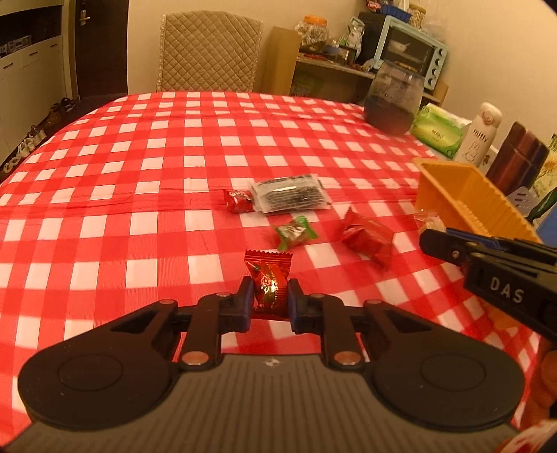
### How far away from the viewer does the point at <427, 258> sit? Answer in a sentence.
From the look of it, the point at <427, 258> is 26.0 centimeters from the camera.

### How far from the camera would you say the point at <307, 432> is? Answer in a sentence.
The point at <307, 432> has a depth from the camera of 3.6 centimeters.

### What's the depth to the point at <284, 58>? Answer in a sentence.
The z-distance from the camera to the point at <284, 58> is 92.1 centimeters.

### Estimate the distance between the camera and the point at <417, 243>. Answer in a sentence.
The point at <417, 243> lies at roughly 27.6 centimeters from the camera.

